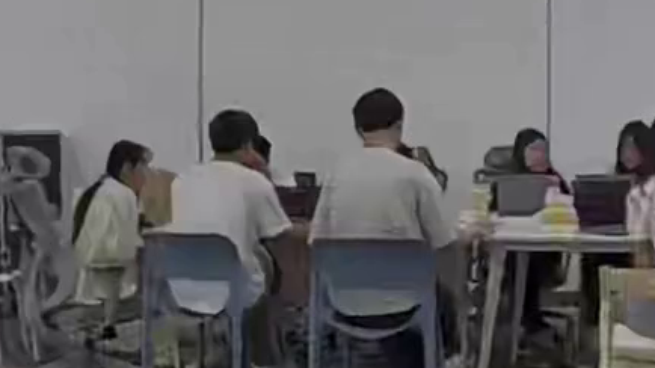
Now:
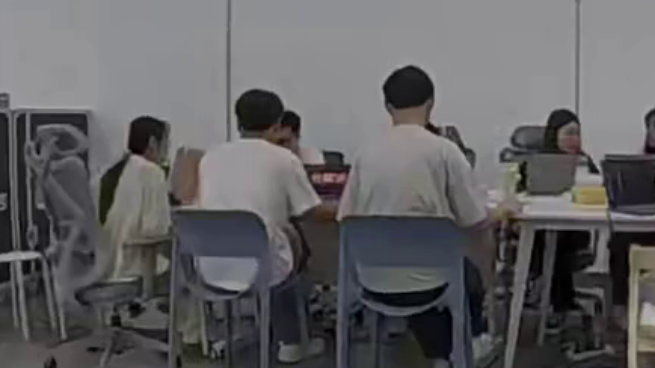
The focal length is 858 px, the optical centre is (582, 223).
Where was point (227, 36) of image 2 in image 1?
[198, 58]
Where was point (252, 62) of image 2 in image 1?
[222, 83]
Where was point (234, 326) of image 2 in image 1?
[206, 348]
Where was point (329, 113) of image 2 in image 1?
[299, 135]
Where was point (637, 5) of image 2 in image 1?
[608, 24]
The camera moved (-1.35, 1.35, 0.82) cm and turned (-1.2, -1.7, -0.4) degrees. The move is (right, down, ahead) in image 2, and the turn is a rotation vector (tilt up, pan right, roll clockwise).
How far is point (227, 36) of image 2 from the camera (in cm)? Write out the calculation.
Same point in image 1: (198, 58)
Lens distortion: too large to triangulate
Depth ≈ 597.6 cm
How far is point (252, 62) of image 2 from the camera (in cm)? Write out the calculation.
Same point in image 1: (222, 83)
Lens distortion: too large to triangulate
Depth ≈ 599.7 cm
